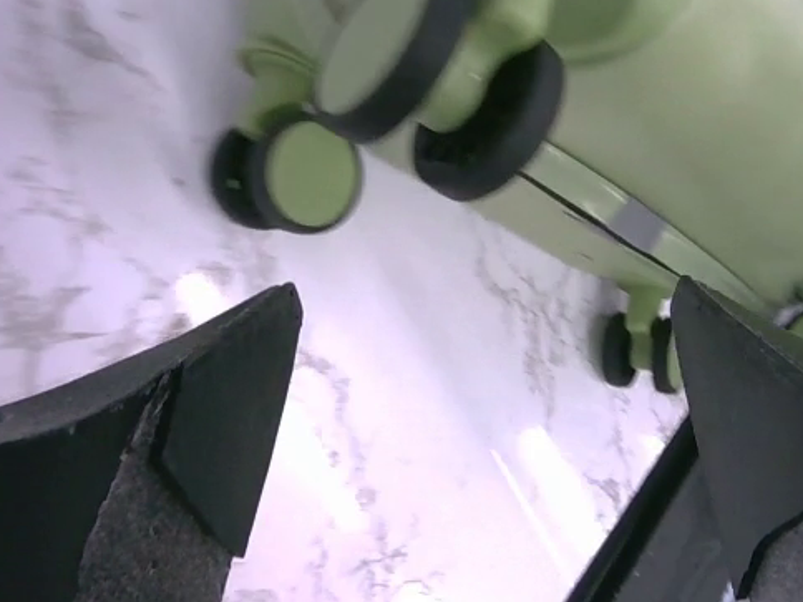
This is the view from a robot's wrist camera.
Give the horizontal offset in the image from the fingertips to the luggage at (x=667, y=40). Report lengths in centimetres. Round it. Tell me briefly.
Should be 6 cm to the right.
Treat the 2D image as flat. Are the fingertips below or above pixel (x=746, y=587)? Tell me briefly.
The fingertips appear above pixel (x=746, y=587) in the 2D image.
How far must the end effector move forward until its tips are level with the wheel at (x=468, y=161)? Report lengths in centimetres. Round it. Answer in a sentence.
That'd be 5 cm.
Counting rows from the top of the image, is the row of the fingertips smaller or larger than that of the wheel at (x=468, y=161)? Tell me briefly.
The row number is larger for the fingertips.
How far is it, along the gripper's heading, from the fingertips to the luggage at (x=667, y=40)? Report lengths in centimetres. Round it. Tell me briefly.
Roughly 9 cm.
